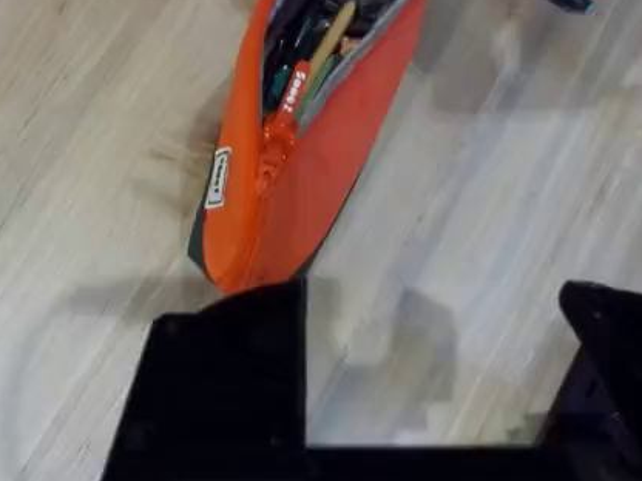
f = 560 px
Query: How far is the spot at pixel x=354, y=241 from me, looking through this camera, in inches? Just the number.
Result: 15.4
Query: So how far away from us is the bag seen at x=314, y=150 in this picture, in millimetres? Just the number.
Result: 310
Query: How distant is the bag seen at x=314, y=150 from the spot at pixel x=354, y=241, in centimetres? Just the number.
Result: 10.0
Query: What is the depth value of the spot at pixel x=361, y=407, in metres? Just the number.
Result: 0.378
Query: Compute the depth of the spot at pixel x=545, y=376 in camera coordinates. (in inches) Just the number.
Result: 15.9
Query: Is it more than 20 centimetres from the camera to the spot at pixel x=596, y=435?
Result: yes
